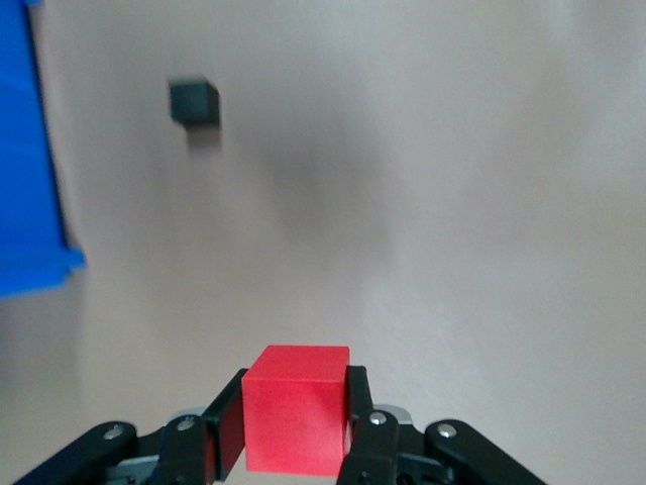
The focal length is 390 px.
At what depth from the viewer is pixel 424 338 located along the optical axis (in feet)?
1.17

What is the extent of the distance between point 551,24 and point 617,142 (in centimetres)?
11.8

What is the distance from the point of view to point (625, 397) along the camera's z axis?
0.34 metres

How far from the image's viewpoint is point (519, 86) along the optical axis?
1.123 ft

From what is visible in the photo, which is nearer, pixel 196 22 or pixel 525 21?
pixel 525 21

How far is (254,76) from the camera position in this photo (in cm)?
37.2

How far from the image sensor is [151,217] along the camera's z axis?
0.39 metres

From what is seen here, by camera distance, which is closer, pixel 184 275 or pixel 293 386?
pixel 293 386

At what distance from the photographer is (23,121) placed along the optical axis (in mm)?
372

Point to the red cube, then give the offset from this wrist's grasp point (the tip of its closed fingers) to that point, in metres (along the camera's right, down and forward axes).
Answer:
(297, 421), offset (0.001, 0.000, -0.033)

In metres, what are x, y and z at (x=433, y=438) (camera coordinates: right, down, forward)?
(0.029, 0.053, 0.106)

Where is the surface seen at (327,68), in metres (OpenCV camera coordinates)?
(0.002, -0.164, 0.363)

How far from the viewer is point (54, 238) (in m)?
0.38

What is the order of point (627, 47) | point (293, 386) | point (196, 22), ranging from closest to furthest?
point (293, 386), point (627, 47), point (196, 22)

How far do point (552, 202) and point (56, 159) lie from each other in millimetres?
484

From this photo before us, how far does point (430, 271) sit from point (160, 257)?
0.26 metres

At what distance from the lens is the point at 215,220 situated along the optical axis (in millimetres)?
378

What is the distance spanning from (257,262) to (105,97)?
0.753ft
